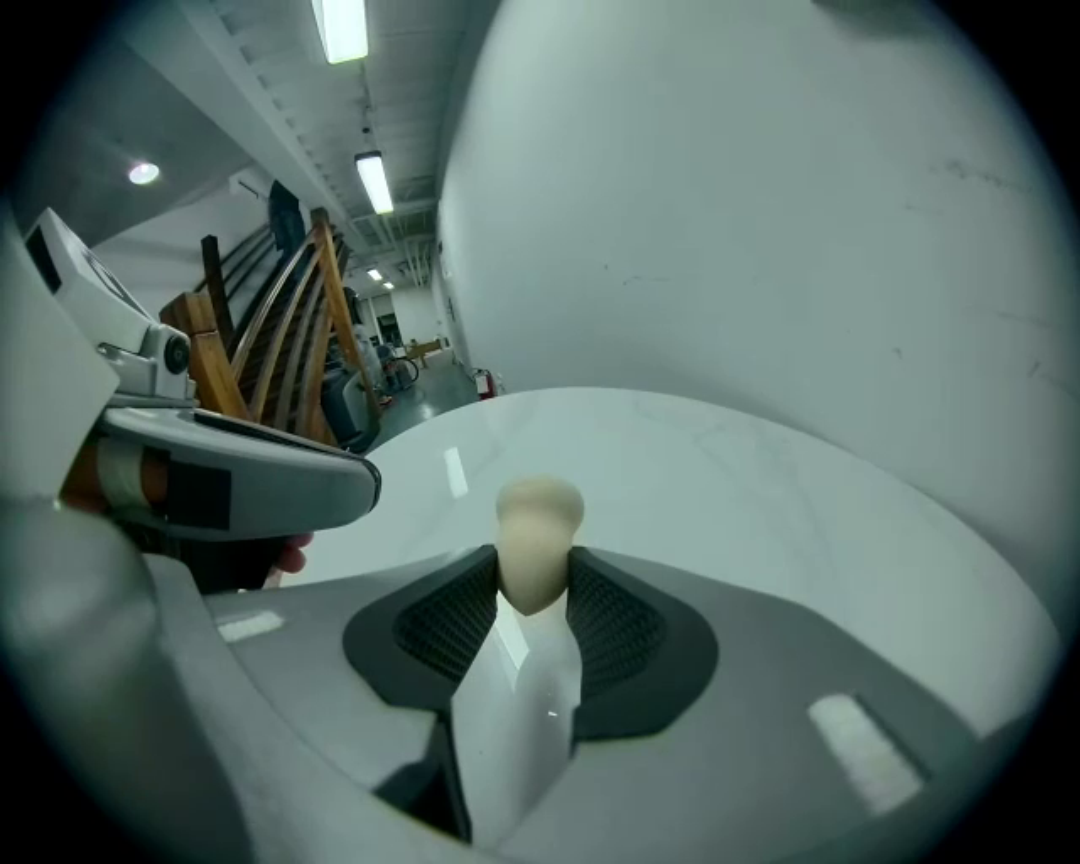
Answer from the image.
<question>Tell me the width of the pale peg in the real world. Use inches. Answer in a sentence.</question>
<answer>It's about 1.2 inches across.</answer>
